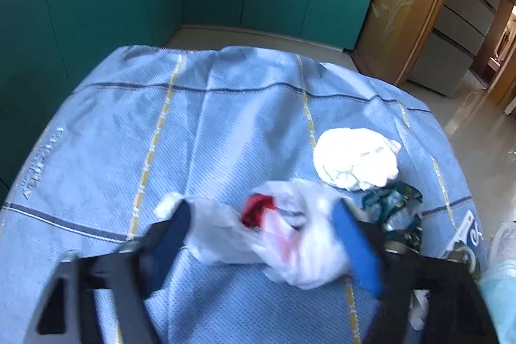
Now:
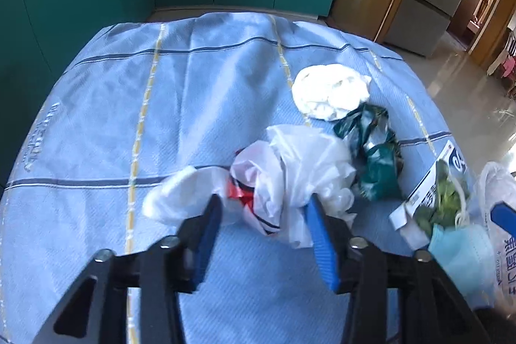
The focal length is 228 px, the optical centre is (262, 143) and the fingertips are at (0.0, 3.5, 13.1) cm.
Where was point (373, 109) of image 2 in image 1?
[404, 191]
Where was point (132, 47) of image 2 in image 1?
[145, 78]
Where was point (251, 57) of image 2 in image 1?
[273, 107]
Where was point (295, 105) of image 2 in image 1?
[315, 170]
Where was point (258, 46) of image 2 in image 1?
[282, 94]
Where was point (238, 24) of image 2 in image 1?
[262, 63]
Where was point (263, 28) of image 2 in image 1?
[288, 72]
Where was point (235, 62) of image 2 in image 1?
[255, 110]
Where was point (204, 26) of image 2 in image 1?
[225, 62]
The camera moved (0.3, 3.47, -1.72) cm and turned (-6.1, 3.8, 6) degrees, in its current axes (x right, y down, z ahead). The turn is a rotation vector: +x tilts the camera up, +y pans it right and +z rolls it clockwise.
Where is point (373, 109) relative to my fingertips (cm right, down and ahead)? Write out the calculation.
Match in image 1: (404, 191)
Lens distortion: too large to triangulate
Depth ≈ 16.3 cm
Right of the camera ≈ 8.8 cm
Down from the camera ≈ -2.7 cm
Offset = (right, down, depth) - fingertips = (8.8, -2.7, 16.3) - (0.0, 3.5, 13.1) = (8.8, -6.2, 3.2) cm
If I closed now, would that point be between the fingertips? no
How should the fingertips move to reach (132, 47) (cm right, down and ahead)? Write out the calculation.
Match in image 1: (145, 78)
Lens distortion: too large to triangulate
Depth ≈ 23.5 cm
Right of the camera ≈ -16.4 cm
Down from the camera ≈ -12.1 cm
Offset = (right, down, depth) - fingertips = (-16.4, -12.1, 23.5) - (0.0, 3.5, 13.1) = (-16.4, -15.6, 10.4) cm
If I closed now, would that point be between the fingertips? no
